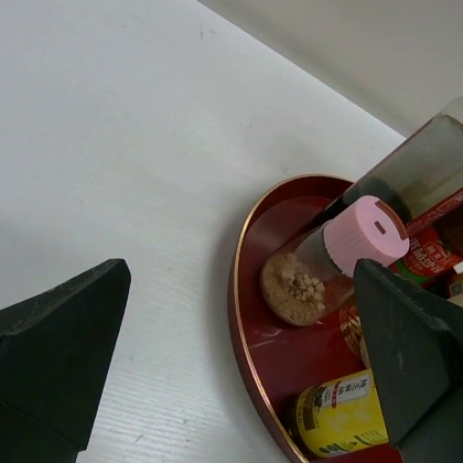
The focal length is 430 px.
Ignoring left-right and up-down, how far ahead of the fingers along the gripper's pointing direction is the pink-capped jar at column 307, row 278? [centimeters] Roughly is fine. 8 cm
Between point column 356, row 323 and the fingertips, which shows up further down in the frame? Point column 356, row 323
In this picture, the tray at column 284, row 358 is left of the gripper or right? Right
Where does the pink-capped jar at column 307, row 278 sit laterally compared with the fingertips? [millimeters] Right: 43 mm
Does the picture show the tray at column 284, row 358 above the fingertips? No
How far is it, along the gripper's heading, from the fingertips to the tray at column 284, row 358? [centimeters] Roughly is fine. 4 cm
